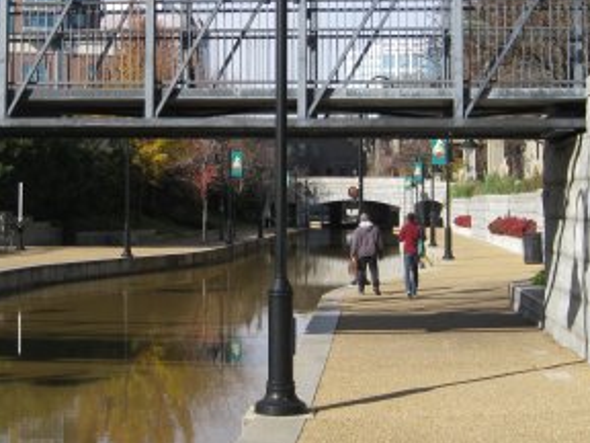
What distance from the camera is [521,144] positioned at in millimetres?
56236

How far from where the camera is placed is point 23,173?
166ft

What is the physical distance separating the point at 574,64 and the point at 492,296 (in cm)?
948

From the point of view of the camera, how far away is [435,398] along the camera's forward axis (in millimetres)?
11584

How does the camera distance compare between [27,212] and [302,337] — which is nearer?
[302,337]

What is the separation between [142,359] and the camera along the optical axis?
18188 mm

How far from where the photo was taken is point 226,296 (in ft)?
102

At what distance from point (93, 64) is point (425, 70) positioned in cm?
461

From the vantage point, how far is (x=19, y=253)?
137ft

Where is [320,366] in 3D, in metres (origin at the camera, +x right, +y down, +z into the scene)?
(0.28, 1.63, 13.71)

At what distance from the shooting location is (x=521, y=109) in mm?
16680

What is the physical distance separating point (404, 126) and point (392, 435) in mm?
6430

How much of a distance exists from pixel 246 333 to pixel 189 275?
1719cm

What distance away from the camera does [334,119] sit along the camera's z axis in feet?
48.2

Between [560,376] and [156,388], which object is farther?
[156,388]

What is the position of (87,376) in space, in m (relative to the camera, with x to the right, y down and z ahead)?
(-2.87, 2.13, 16.41)

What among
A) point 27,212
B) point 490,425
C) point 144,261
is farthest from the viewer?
point 27,212

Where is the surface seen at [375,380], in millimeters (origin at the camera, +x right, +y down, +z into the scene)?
(848, 1671, 12817)

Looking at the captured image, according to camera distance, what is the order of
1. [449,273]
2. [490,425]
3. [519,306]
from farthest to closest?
[449,273]
[519,306]
[490,425]

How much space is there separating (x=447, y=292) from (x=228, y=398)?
12349 mm

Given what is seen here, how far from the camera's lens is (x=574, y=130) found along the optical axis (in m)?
15.2

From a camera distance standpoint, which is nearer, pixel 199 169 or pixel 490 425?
pixel 490 425

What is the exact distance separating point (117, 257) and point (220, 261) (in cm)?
1008
